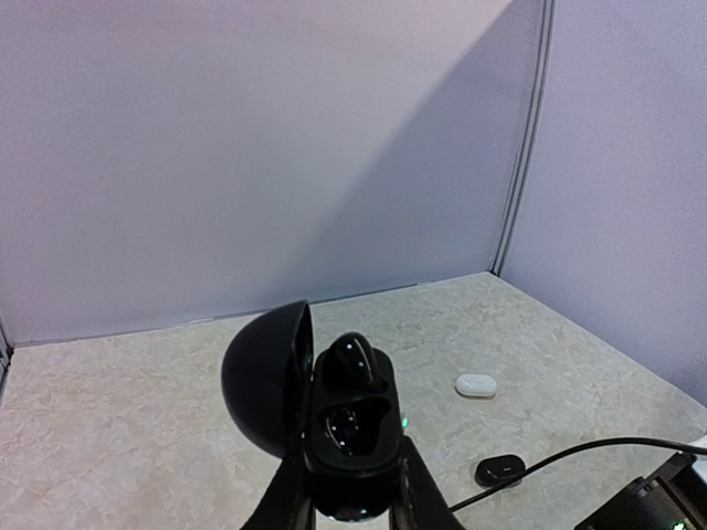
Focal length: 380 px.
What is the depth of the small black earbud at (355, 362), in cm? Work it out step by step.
Real span ≈ 1.2 cm
Edge pixels: (326, 362), (376, 362)
Apparent span = 376 − 326 = 50 px
Depth = focal length × real span ÷ apparent span = 380 × 1.2 ÷ 50 = 9.1 cm
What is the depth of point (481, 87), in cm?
76.0
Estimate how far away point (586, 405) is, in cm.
51.6
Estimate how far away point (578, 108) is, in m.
0.765
